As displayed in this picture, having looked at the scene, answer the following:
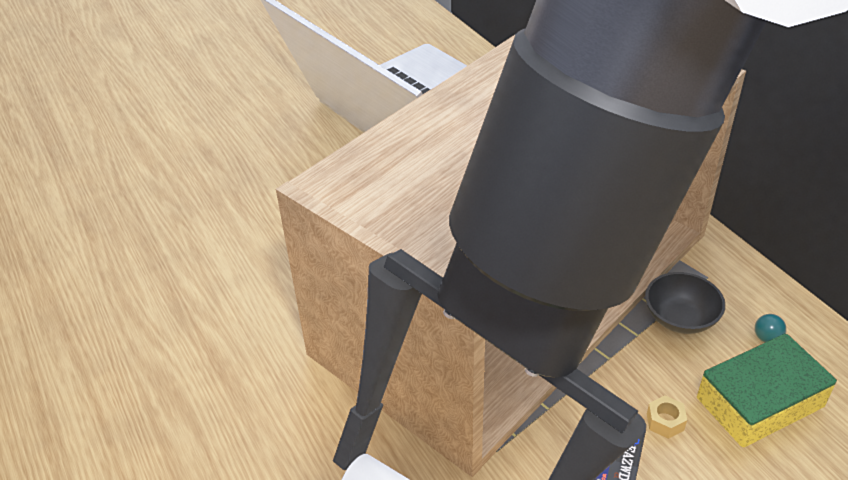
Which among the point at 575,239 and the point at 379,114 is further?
the point at 379,114

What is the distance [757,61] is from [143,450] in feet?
3.294

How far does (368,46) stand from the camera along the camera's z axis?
134.7cm

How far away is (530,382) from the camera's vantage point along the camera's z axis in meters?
0.848

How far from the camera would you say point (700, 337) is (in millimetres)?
900

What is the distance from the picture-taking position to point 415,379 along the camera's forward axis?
762mm

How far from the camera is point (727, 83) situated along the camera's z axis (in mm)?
231

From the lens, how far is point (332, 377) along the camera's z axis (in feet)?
2.877

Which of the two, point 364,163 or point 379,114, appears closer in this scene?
point 364,163

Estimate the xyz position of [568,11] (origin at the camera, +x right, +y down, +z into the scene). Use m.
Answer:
(0.037, -0.058, 0.225)

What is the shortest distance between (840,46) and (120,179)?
95.7 cm

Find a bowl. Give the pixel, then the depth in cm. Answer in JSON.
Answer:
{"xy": [685, 302], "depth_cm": 92.9}

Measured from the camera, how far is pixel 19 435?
0.837 metres

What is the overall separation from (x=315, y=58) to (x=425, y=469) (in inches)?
21.51

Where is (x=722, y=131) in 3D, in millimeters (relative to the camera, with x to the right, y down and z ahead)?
(307, -112, 903)

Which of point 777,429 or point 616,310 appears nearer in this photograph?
point 777,429

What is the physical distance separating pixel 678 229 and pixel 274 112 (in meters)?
0.570

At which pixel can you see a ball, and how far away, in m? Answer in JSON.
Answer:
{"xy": [769, 327], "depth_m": 0.872}

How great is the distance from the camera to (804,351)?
2.726ft
